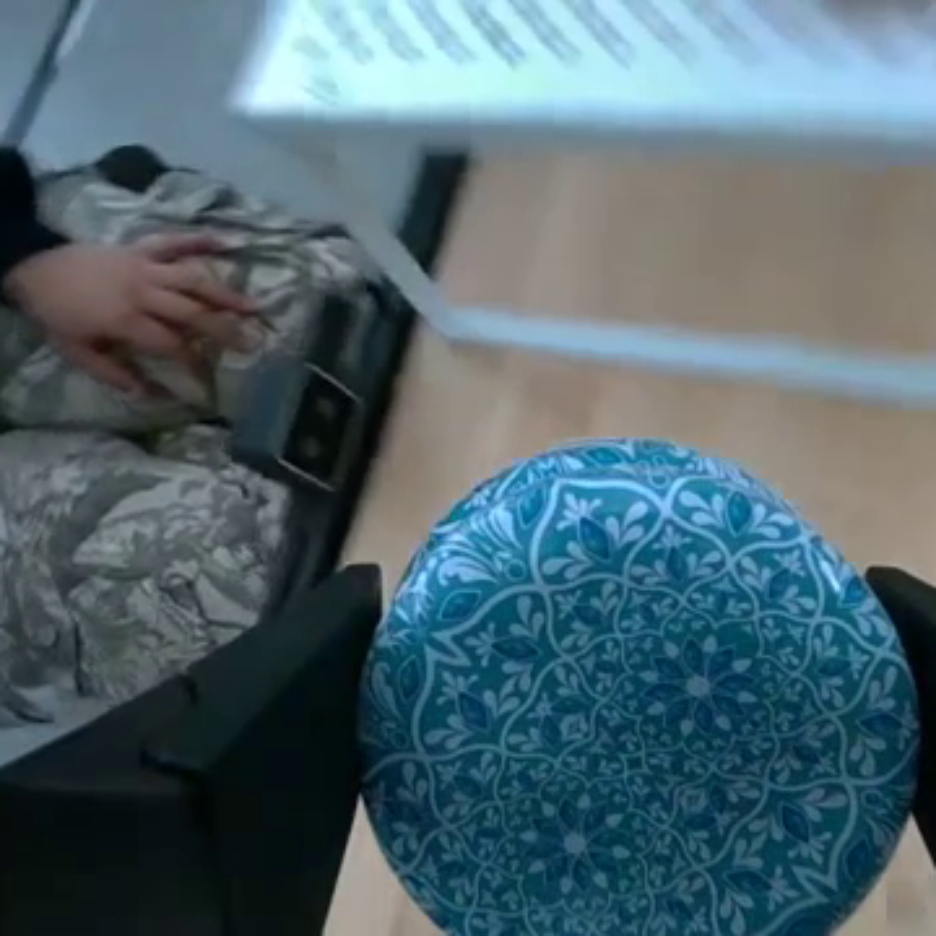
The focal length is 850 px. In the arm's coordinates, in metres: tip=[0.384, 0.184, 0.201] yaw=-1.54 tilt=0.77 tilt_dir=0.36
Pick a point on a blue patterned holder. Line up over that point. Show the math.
Blue patterned holder: pixel (638, 687)
Going straight down, the gripper lands at: (631, 608)
Error right in the picture ≈ 0.006 m
Error up in the picture ≈ -0.012 m
Picture right, in the arm's axes = (cos(yaw), sin(yaw)) = (cos(-1.54), sin(-1.54)) = (0.031, -1.000)
Picture up, in the arm's axes = (-sin(yaw), cos(yaw)) = (1.000, 0.031)
Move = error right * picture right + error up * picture up = 0.006 * (0.031, -1.000) + (-0.012) * (1.000, 0.031) = (-0.012, -0.006) m
New position = tip + move = (0.384, 0.184) + (-0.012, -0.006) = (0.372, 0.178) m
Length of the move = sqrt((-0.012)^2 + (-0.006)^2) = 0.013 m
Lined up to begin with (within 0.02 m)? 0.013 < 0.02, so yes
